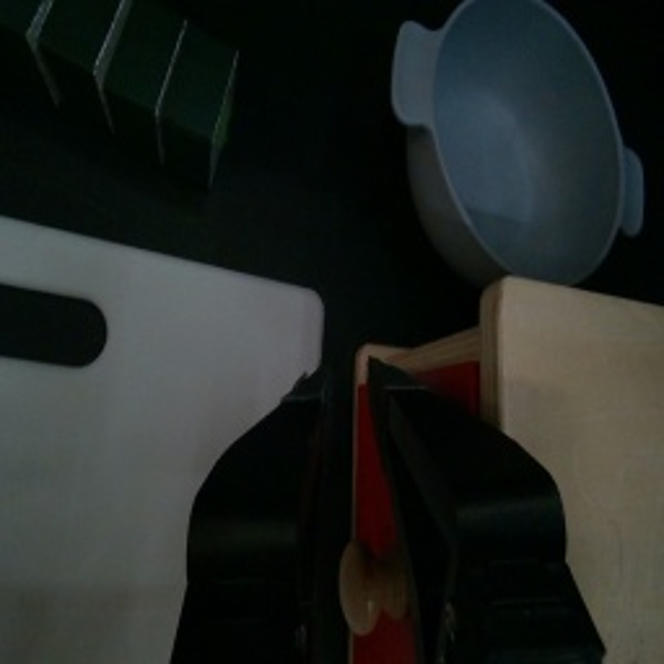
- How far from the wooden box at 584,442 is the bowl at 517,156? (Unit: mm) No need to be exact. Use a full sentence.
- The vector from the bowl at 517,156 to the wooden box at 584,442 has a length of 203 millimeters.
- What's the range from the camera to pixel 154,343? (Unit: mm) No need to be exact. Use a full sentence.
- From the look of it, pixel 154,343 is 201 millimeters from the camera.
- between the wooden box at 584,442 and the bowl at 517,156 which is further from camera
Use a full sentence.
- Between the wooden box at 584,442 and the bowl at 517,156, the object deeper in the scene is the bowl.
- Pixel 481,621 — depth? (Unit: mm) No need to be exact. Use a full sentence.
- The camera is separated from pixel 481,621 by 65 millimeters.
